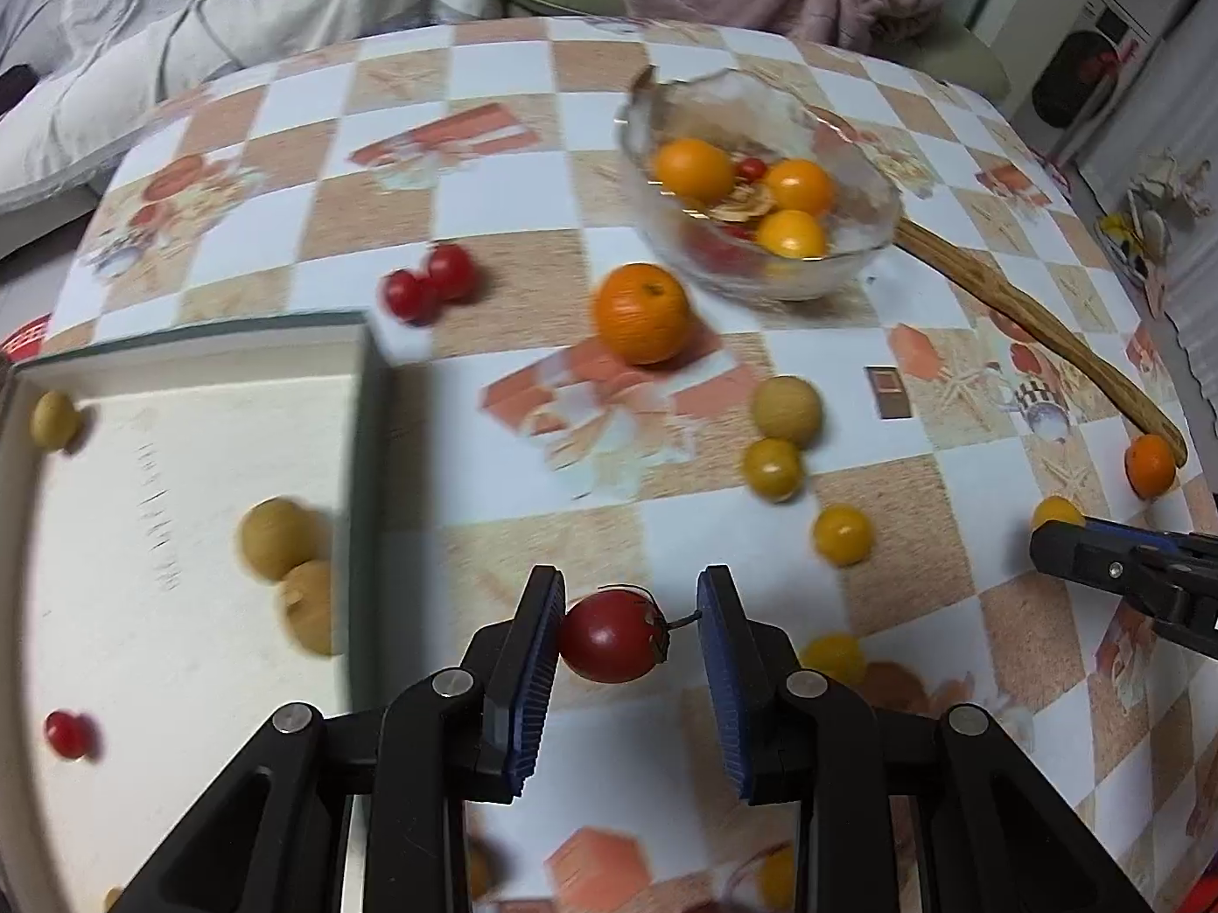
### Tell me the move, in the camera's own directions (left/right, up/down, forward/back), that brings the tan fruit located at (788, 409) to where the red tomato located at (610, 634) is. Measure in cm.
left by 5.8 cm; down by 5.0 cm; back by 7.4 cm

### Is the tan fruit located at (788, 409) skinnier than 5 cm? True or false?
true

